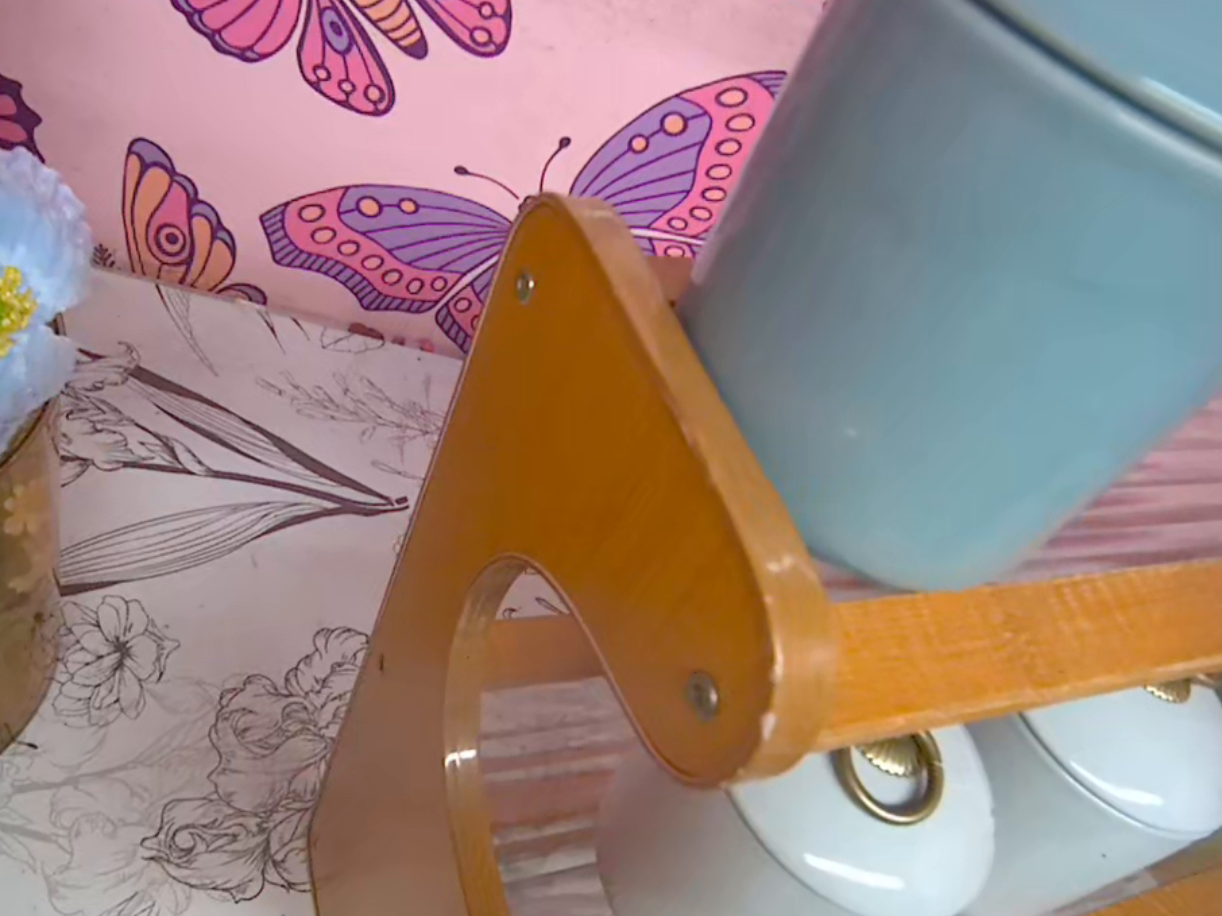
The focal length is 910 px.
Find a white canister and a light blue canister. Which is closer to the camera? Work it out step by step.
White canister: at (769, 881), depth ≈ 19.8 cm
Light blue canister: at (1101, 139), depth ≈ 9.9 cm
Comparison: 9.9 < 19.8
Answer: light blue canister
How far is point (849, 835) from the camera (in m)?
0.191
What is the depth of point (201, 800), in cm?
39.4
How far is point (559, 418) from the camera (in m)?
0.167
